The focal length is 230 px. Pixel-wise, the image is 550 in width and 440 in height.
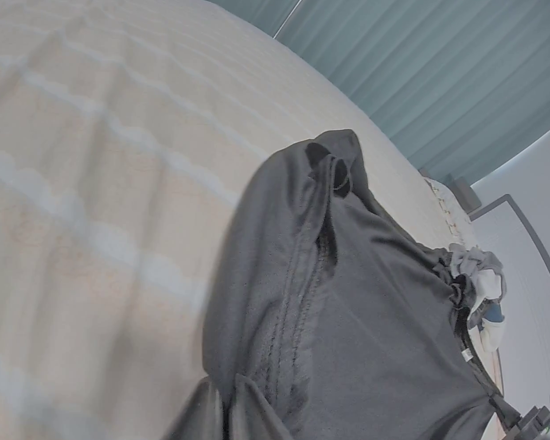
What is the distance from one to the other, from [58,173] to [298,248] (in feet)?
0.499

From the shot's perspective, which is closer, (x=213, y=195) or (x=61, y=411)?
(x=61, y=411)

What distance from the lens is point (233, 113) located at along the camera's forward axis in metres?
0.234

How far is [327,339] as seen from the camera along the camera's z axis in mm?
134

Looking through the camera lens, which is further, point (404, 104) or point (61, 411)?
point (404, 104)

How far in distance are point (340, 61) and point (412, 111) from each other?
1.813 feet

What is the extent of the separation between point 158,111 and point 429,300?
14.65 inches

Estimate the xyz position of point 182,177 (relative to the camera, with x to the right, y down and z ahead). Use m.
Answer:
(-0.058, -0.029, 0.140)

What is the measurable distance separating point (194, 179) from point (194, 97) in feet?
0.379

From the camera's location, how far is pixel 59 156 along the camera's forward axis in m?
0.092

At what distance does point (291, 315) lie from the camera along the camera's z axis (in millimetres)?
124

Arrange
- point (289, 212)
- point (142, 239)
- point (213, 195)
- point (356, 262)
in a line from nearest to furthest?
1. point (142, 239)
2. point (213, 195)
3. point (289, 212)
4. point (356, 262)

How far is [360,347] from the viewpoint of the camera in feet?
0.493

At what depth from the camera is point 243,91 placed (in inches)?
11.41

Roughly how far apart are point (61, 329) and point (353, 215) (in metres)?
0.243

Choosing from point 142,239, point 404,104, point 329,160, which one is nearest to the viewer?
point 142,239

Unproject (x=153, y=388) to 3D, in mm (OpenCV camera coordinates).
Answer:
(-47, 67, 67)

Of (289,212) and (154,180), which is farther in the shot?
(289,212)

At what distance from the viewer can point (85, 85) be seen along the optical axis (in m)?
0.132

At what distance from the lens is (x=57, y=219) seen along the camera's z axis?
3.02 inches

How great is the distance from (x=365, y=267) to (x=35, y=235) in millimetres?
233

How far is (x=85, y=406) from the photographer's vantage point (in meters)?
0.048

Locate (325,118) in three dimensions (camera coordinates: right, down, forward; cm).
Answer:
(10.6, -20.7, 46.7)
